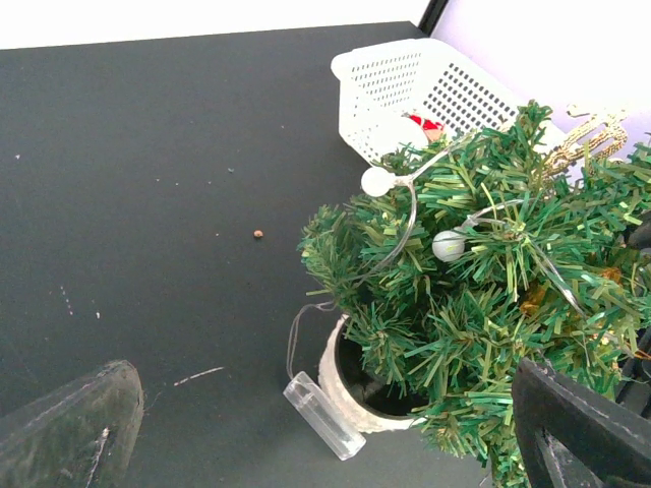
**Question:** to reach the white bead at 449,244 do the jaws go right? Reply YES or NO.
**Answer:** YES

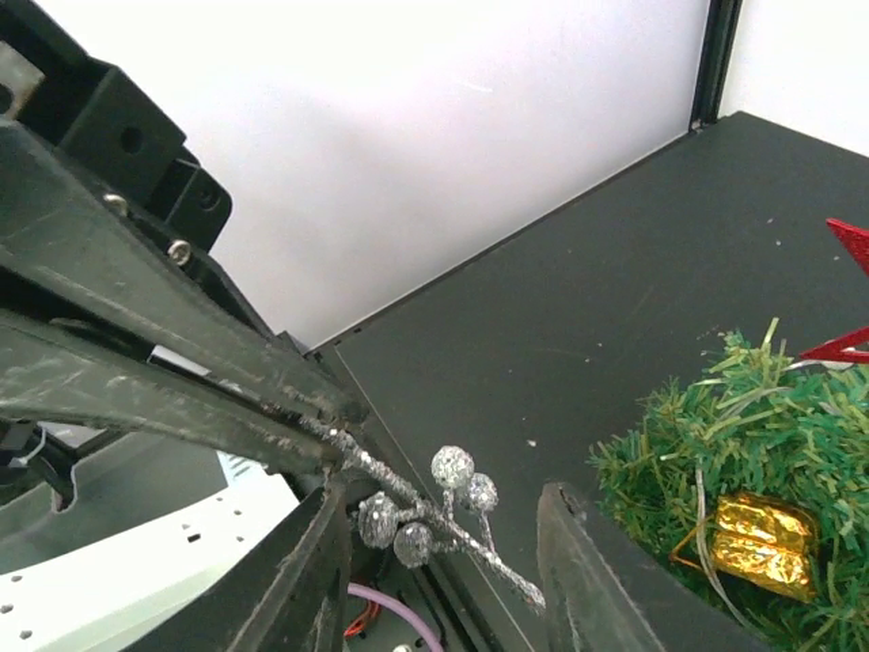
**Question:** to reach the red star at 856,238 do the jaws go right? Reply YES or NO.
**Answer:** YES

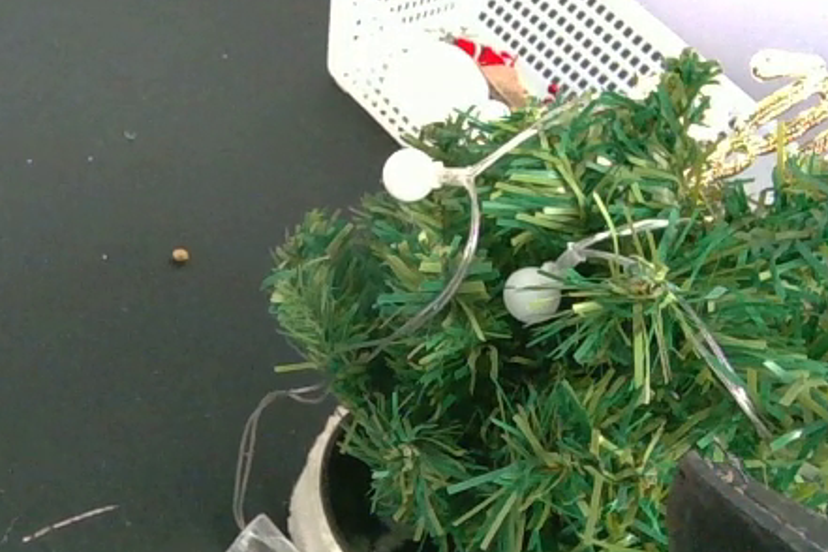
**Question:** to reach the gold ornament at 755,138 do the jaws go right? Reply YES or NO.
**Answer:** YES

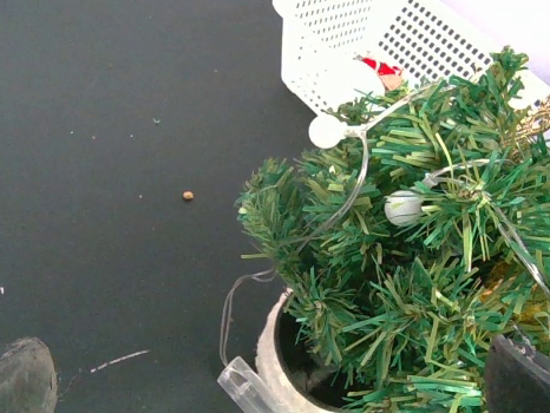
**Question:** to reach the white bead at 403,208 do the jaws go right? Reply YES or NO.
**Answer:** YES

